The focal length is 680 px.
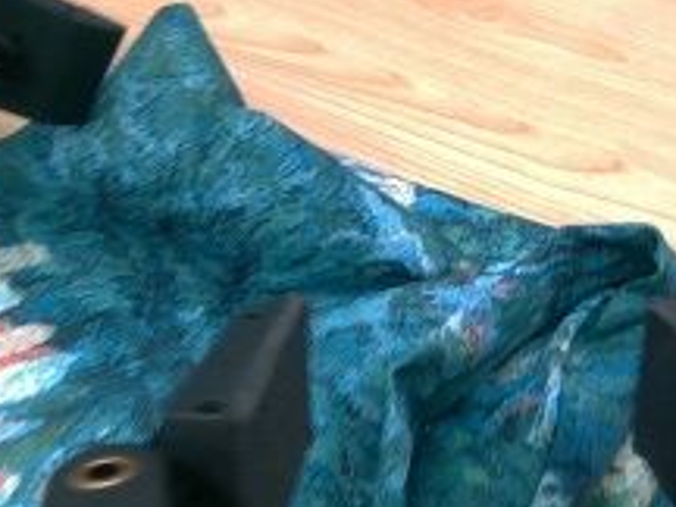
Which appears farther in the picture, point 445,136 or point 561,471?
point 445,136

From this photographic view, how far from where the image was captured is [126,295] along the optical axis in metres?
0.173

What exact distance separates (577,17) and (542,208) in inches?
4.41

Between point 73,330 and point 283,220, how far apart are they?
56 mm

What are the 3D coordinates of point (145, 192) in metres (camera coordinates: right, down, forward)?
(-0.047, -0.015, 0.177)

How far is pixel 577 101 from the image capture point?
0.232 m

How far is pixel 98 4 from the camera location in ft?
0.954

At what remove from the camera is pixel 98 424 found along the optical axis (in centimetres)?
14.0

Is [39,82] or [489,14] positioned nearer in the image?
[39,82]

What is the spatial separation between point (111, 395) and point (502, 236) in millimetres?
101

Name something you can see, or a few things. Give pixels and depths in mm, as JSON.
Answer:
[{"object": "cloth", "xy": [67, 267], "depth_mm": 178}]

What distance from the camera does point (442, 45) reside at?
0.852 ft

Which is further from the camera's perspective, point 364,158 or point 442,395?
point 364,158

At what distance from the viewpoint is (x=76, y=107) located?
0.142 m

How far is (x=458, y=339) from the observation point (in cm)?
13.9

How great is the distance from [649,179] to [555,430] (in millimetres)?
110

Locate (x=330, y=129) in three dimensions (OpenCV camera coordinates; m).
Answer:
(-0.002, -0.040, 0.229)

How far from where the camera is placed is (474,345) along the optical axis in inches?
5.48
